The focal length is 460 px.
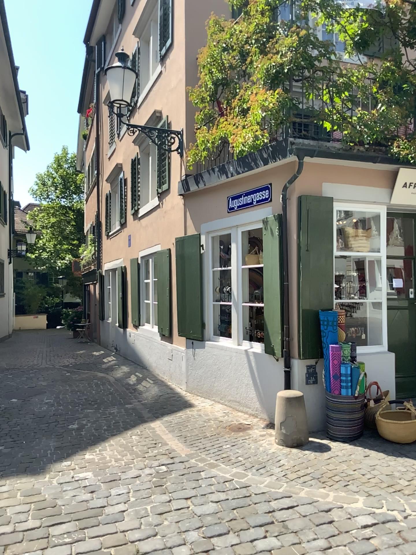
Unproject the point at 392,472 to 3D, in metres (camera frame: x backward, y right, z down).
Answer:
(-3.73, 1.48, 1.59)

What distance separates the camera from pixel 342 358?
4566 millimetres

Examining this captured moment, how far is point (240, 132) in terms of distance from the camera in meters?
4.83

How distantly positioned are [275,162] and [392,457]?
310cm

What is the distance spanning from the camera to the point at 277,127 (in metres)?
4.92

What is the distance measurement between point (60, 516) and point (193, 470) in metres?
1.10

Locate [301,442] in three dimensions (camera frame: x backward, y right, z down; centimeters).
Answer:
(-438, 88, 158)

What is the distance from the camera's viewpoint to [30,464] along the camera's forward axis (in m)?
4.22

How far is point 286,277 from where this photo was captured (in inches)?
193

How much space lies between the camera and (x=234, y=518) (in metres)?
3.10

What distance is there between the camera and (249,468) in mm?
3850

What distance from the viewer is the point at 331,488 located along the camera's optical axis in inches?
136

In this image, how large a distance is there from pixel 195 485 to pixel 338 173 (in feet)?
11.2

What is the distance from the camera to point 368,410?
4559mm

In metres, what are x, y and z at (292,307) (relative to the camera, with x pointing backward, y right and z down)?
(-4.89, 0.89, 0.34)
